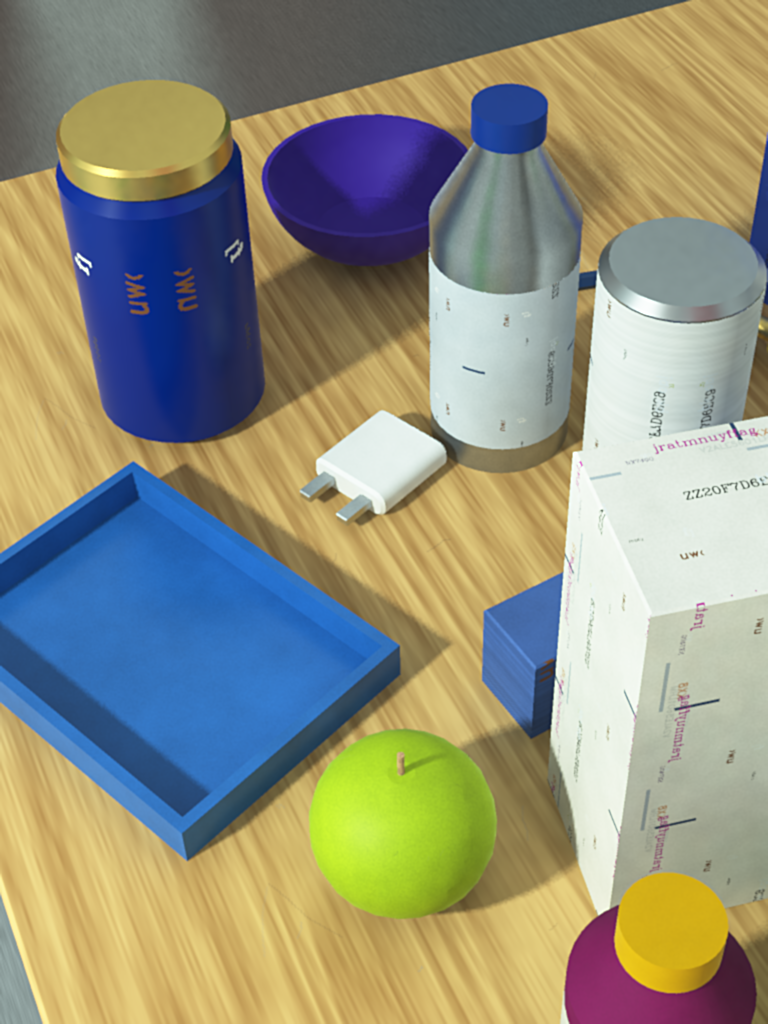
In terms of depth, which comes first from the camera: the bowl @ column 360, row 186 or the point at column 409, row 687?
Answer: The point at column 409, row 687.
In terms of depth, which comes first from the camera: the jar @ column 162, row 258 or the point at column 604, row 613?
Answer: The point at column 604, row 613.
In terms of depth, which comes first from the camera: the point at column 585, row 300 or the bottle @ column 503, row 290?
Answer: The bottle @ column 503, row 290.
In terms of depth, which comes first from the camera: the point at column 714, row 992 or the plug @ column 376, row 466?
Answer: The point at column 714, row 992.
